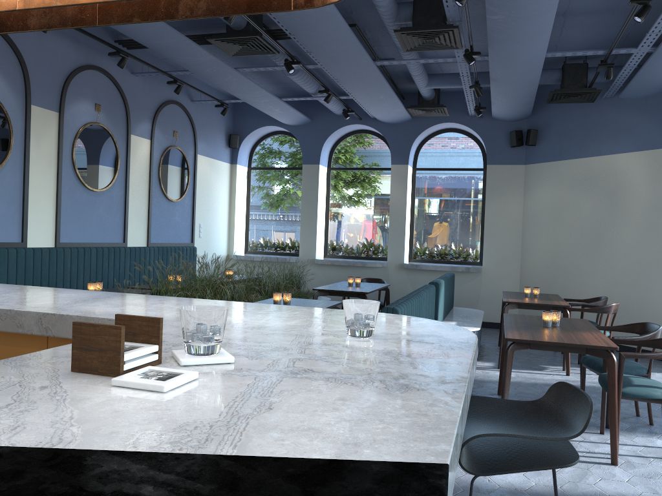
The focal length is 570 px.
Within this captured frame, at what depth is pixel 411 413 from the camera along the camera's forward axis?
3.12 ft

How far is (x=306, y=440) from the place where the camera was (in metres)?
0.80

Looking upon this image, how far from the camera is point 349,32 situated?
5738 mm

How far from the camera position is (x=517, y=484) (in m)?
3.32

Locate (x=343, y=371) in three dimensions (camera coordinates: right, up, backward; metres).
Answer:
(0.03, -0.26, -1.23)

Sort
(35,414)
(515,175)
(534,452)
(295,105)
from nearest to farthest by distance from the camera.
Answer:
(35,414), (534,452), (515,175), (295,105)

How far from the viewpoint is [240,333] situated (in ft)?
5.40

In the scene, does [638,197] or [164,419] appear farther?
[638,197]

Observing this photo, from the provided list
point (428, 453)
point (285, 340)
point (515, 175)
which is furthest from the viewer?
point (515, 175)

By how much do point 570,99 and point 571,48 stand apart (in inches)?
28.6

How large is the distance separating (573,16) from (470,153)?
3.83 metres

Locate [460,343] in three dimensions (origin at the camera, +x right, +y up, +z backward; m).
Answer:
(0.37, -0.27, -1.62)

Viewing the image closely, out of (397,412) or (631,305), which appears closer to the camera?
(397,412)

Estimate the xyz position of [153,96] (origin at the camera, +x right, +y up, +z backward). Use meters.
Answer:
(-2.55, 2.18, -8.25)

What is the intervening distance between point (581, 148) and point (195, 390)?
843 cm

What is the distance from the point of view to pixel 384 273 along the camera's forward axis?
390 inches

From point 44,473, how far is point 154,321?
42cm

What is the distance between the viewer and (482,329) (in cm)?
923

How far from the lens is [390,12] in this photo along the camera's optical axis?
555cm

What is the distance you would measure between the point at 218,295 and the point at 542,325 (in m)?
3.06

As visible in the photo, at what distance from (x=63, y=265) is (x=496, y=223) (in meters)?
6.45

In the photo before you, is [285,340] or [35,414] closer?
[35,414]

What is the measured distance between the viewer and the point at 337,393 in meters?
1.05
